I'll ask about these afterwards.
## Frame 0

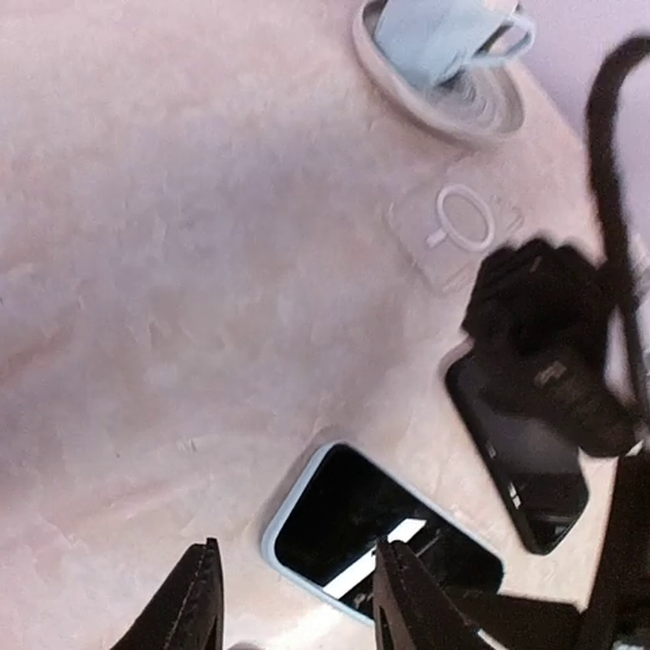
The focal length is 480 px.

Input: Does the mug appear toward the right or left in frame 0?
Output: right
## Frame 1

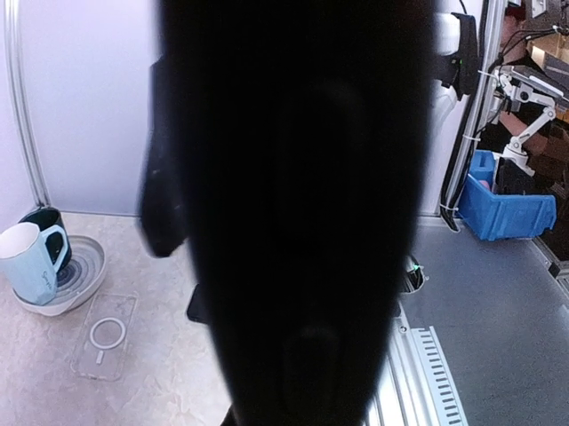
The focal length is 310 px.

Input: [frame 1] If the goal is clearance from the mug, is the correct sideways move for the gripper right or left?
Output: right
